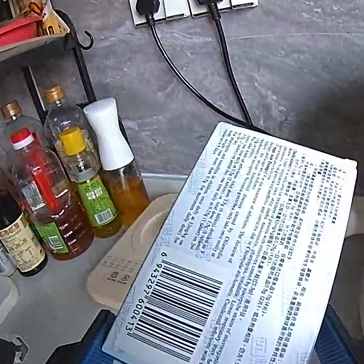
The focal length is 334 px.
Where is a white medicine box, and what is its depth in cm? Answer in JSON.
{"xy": [241, 263], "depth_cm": 11.3}
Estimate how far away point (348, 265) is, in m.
0.396
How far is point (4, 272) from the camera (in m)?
0.491
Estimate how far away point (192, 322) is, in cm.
10.5
